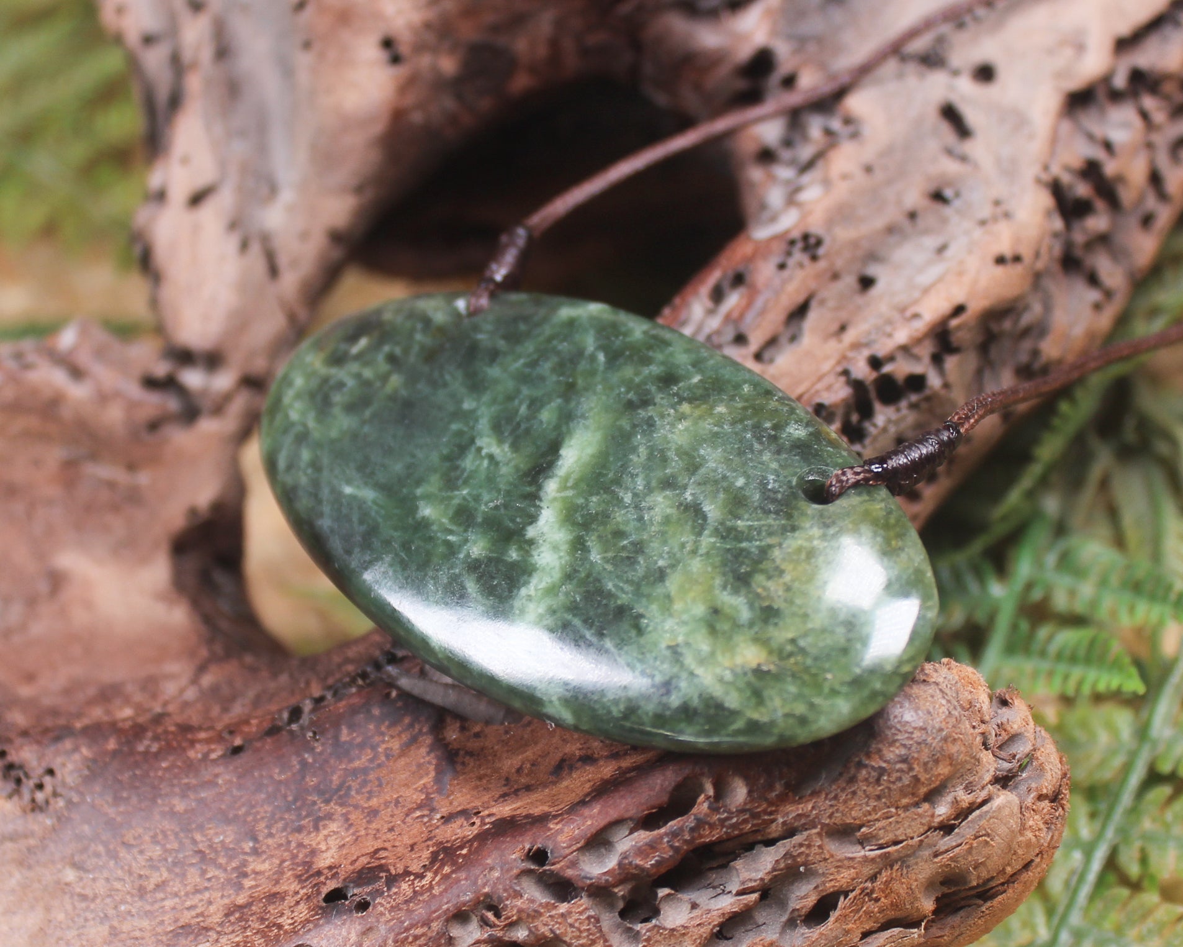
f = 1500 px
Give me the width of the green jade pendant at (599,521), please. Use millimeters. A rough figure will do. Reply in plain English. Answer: Close to 31 millimeters.
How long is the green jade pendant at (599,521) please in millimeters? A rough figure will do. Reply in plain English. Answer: Estimated 53 millimeters.
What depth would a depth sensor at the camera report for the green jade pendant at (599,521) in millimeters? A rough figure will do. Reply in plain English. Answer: 113 millimeters or so.
